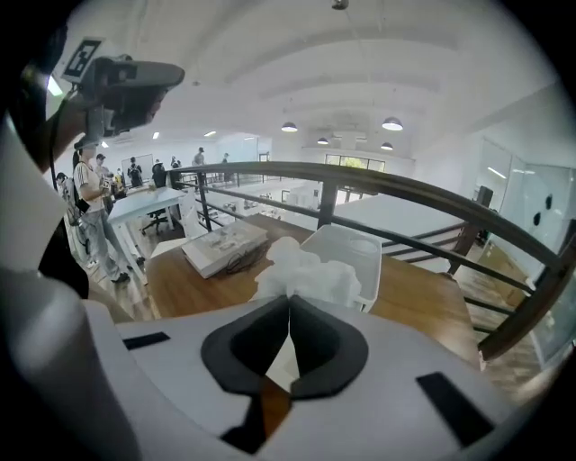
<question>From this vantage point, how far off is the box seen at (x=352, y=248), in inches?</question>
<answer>It's 14 inches away.</answer>
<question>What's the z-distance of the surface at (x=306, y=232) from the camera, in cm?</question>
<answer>Maybe 62 centimetres.</answer>
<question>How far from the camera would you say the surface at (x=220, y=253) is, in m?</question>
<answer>About 0.39 metres.</answer>
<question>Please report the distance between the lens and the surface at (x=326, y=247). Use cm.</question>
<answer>Looks like 37 centimetres.</answer>
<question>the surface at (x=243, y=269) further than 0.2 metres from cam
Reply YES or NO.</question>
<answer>YES</answer>
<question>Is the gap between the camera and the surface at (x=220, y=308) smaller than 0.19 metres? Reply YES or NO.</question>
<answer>NO</answer>
